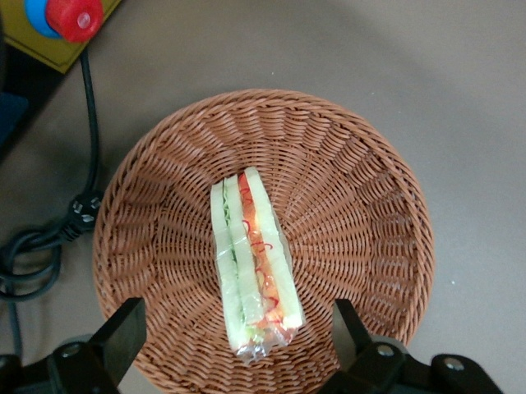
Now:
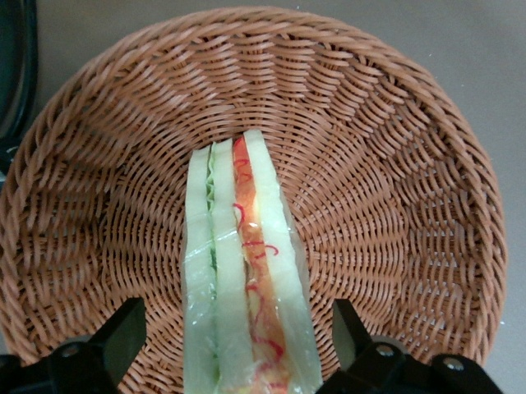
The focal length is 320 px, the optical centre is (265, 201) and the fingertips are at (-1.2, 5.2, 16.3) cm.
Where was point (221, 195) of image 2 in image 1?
[234, 215]
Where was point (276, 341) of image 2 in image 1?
[274, 297]
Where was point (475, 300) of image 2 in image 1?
[415, 266]
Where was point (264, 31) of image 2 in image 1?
[249, 105]
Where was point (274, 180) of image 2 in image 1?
[267, 201]
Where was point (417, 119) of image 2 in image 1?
[360, 147]
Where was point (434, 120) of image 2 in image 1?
[370, 148]
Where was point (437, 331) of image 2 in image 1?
[395, 290]
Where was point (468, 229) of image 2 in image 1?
[405, 217]
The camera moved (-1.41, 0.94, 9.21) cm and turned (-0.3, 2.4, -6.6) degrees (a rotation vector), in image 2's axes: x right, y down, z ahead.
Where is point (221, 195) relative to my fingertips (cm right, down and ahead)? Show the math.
In image 1: (234, 215)
Lens distortion: small
Corrected for the turn = (234, 215) rotated by (0.3, -2.4, 6.6) degrees = (219, 209)
Shift in y = 209 - 195 = 14 px
Pixels from centre = 209 - 201 = 8 px
Depth = (focal length · move down - pixels from centre · move ahead) / shift = (320 · 0.94 - 8 · 9.21) / 14 = (300.8 - 73.68) / 14 = 227.12 / 14 = 16.2 cm
Right of the camera = (x - centre x) · depth / focal length = (221 - 265) · 16.2 / 320 = -2.2 cm
Down from the camera = (y - centre y) · depth / focal length = (195 - 201) · 16.2 / 320 = -0.3 cm
Offset = (right, down, depth) - fingertips = (-2.2, -0.3, 16.2) - (-1.2, 5.2, 16.3) = (-1.0, -5.5, -0.1) cm
Between the fingers? no
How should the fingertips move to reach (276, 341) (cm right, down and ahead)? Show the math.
In image 1: (274, 297)
Lens distortion: small
Corrected for the turn = (274, 297) rotated by (0.3, -2.4, 6.6) degrees = (250, 295)
Shift in y = 295 - 341 = -46 px
Pixels from centre = 295 - 201 = 94 px
Depth = (focal length · move down - pixels from centre · move ahead) / shift = (320 · 0.94 - 94 · 9.21) / (-46) = (300.8 - 865.74) / (-46) = -564.94 / (-46) = 12.3 cm
Right of the camera = (x - centre x) · depth / focal length = (276 - 265) · 12.3 / 320 = 0.4 cm
Down from the camera = (y - centre y) · depth / focal length = (341 - 201) · 12.3 / 320 = 5.4 cm
Offset = (right, down, depth) - fingertips = (0.4, 5.4, 12.3) - (-1.2, 5.2, 16.3) = (1.6, 0.2, -4.0) cm
Between the fingers? maybe
